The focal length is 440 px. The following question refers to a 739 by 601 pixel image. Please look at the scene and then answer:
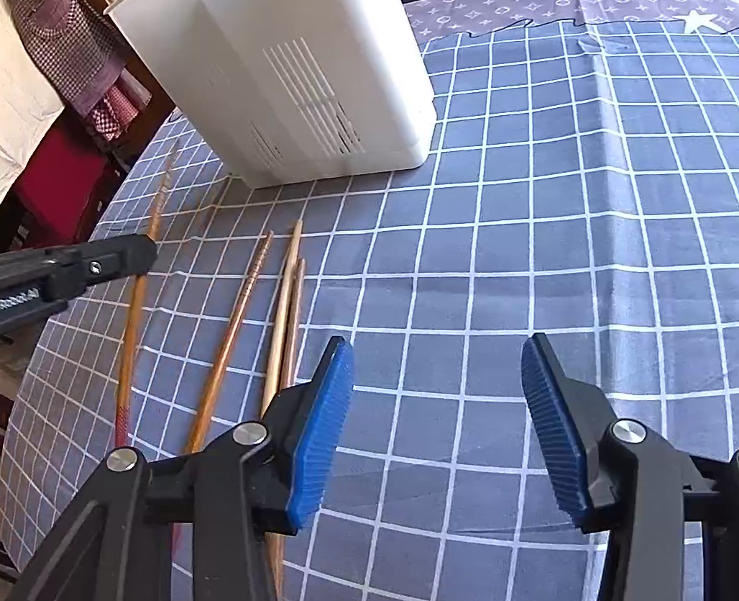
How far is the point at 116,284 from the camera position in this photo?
1.035ft

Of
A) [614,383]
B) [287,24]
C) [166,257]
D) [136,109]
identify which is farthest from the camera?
[136,109]

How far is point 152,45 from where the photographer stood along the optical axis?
0.610 ft

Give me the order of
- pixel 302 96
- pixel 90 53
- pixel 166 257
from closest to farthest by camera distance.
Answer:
pixel 302 96, pixel 166 257, pixel 90 53

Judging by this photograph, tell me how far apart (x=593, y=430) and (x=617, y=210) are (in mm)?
133

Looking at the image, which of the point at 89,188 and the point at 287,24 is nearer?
the point at 287,24

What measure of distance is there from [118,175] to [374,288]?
1583 mm

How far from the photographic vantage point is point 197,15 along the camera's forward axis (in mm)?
165

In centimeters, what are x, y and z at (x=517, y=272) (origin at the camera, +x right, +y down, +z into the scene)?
(6.3, -1.1, 18.2)

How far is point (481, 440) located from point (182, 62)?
0.747ft

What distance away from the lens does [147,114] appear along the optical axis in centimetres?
121.8

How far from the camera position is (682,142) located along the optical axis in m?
0.174

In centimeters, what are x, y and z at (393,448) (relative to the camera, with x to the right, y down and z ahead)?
(0.8, 5.9, 16.9)

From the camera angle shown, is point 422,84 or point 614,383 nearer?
point 614,383

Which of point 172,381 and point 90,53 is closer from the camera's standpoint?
point 172,381

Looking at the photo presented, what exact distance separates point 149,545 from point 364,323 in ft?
0.486

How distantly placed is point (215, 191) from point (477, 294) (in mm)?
223

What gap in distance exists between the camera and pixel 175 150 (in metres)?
0.392

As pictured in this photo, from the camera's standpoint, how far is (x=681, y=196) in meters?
0.163

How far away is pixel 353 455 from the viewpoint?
0.573ft

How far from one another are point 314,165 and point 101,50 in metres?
1.201

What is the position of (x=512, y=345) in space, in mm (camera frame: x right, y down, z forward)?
(56, 18, 169)

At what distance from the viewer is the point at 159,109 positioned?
47.20 inches
